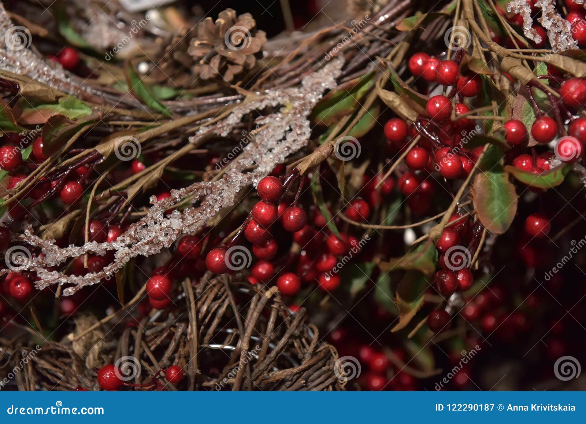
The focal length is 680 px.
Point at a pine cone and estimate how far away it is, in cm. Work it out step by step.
Location: (226, 45)
Endpoints: (192, 68), (255, 26)
Apparent size = sqrt((255 - 192)**2 + (68 - 26)**2) = 76 px
True size ~ 3.8 cm
Depth = focal length * true size / apparent size = 680 * 3.8 / 76 = 34.0 cm
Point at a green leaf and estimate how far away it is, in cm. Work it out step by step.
Location: (494, 193)
Endpoints: (489, 146), (499, 233)
Apparent size = sqrt((499 - 489)**2 + (233 - 146)**2) = 88 px
True size ~ 3.6 cm
Depth = focal length * true size / apparent size = 680 * 3.6 / 88 = 27.8 cm
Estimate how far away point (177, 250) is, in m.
0.320
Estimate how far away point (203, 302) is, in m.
0.314
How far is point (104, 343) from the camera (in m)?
0.341
